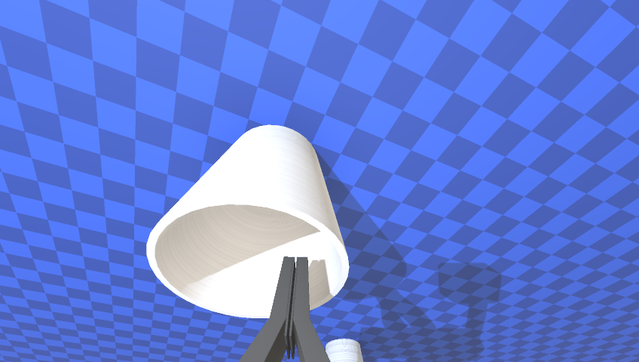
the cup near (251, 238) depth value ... 161 millimetres
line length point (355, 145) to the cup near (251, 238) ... 88 millimetres
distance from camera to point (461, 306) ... 294 millimetres
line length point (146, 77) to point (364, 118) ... 123 millimetres
